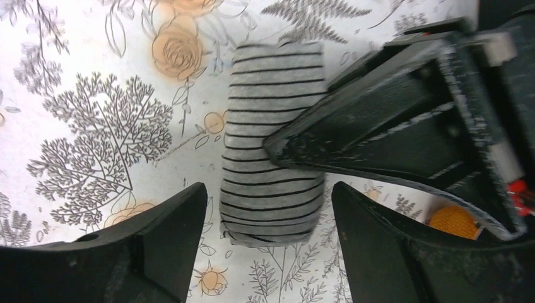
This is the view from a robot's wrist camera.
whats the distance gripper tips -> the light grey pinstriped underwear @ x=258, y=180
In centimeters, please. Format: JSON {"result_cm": 1.4}
